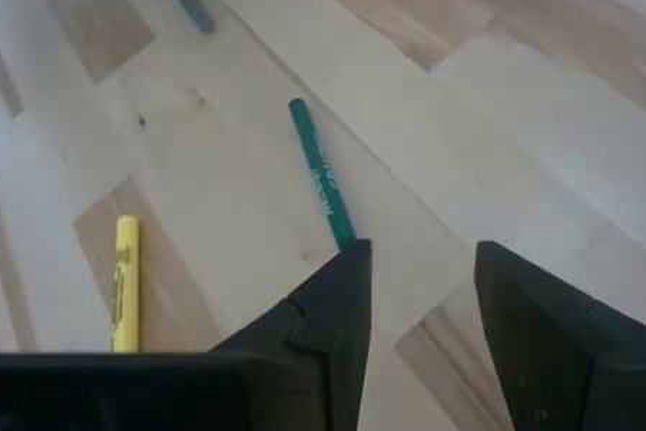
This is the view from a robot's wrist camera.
<question>If things can only be pushed rightward in the camera's view, which of the green crayon at pixel (318, 175) or the yellow crayon at pixel (126, 281) should be pushed to widen the gap between them?</question>
<answer>the green crayon</answer>
<question>Suppose someone exchanges the positions of the green crayon at pixel (318, 175) and the yellow crayon at pixel (126, 281); where would the yellow crayon at pixel (126, 281) sit relative to the green crayon at pixel (318, 175) in the photo, right or left?</question>
<answer>right</answer>
